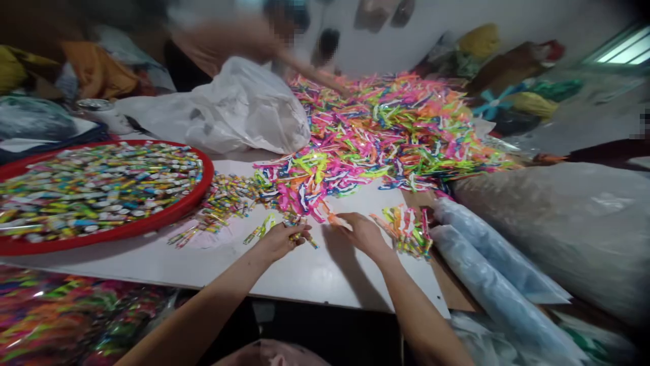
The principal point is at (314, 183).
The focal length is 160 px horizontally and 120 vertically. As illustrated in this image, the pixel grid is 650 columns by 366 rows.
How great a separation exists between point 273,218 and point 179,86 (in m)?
1.222

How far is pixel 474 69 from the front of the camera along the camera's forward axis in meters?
1.572

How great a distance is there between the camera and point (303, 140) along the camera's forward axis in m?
0.690

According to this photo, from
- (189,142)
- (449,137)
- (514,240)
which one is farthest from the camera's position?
(449,137)

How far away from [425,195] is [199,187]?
0.789 meters

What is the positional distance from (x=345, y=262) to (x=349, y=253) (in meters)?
0.028

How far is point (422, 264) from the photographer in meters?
0.421

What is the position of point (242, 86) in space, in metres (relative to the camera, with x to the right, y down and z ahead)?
(-0.269, -0.483, 0.595)

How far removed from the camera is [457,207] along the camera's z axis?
19.70 inches

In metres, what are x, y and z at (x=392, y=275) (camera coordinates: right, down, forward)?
(0.134, 0.208, 0.272)

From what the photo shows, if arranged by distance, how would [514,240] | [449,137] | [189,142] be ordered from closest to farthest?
[514,240], [189,142], [449,137]

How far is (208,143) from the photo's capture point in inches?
20.15

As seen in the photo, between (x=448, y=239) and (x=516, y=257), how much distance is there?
0.146 meters

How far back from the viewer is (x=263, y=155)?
0.657 meters

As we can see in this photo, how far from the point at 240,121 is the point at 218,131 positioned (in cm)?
12.3

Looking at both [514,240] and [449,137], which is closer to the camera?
[514,240]

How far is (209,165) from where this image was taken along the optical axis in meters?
0.428

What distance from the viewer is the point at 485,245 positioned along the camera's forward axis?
417 mm

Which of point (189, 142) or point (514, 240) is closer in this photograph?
point (514, 240)

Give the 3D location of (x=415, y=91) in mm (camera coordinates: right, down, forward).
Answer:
(517, -628, 811)

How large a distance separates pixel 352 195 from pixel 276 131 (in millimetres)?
409

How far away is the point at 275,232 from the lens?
1.074 feet
